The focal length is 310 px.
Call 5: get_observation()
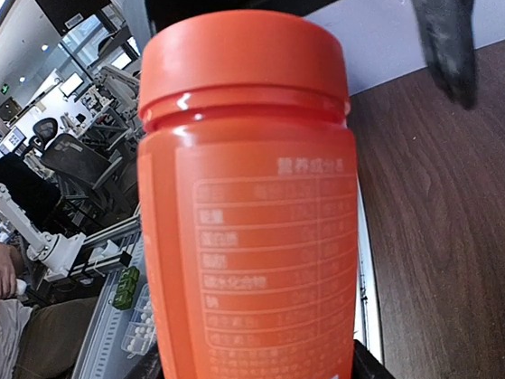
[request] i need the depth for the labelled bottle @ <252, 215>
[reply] Around 4.8cm.
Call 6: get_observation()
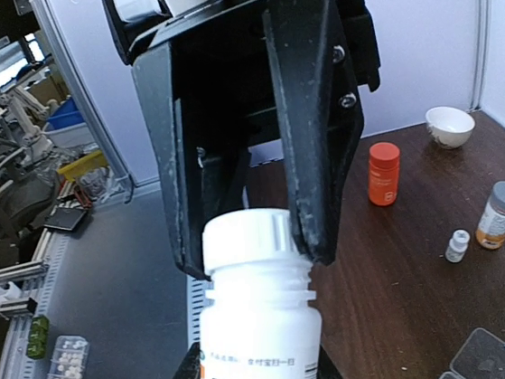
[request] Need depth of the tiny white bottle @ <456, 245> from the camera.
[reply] Around 38.3cm.
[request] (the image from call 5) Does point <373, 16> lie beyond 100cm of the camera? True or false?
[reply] False.
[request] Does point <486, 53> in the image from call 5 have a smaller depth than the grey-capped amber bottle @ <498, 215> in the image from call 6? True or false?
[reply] False.
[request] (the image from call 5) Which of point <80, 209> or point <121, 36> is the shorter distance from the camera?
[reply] Point <121, 36>.
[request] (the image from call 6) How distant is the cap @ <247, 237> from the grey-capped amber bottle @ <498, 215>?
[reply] Around 46.3cm.
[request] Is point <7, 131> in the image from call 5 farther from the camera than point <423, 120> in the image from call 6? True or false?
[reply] True.
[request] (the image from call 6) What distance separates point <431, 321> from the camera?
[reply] Around 34.9cm.
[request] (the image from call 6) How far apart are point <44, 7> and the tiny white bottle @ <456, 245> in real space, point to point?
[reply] Around 85.9cm.
